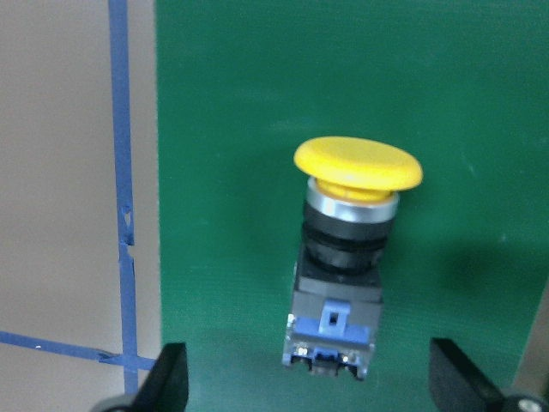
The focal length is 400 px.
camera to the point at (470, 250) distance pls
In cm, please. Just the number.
15.3
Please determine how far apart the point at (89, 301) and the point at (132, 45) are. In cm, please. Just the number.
16.3
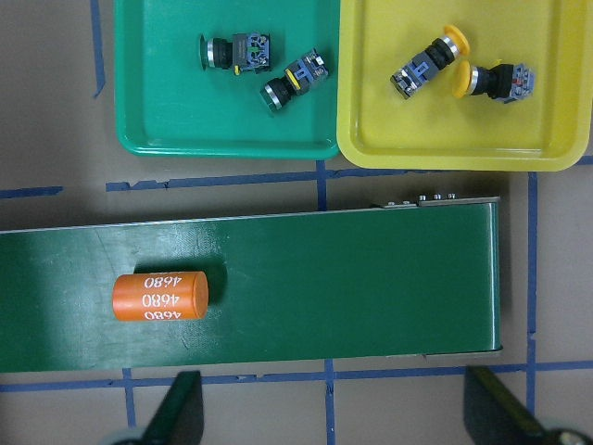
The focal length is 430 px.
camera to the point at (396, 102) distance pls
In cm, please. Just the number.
48.0
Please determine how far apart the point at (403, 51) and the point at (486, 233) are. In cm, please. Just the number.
21.7
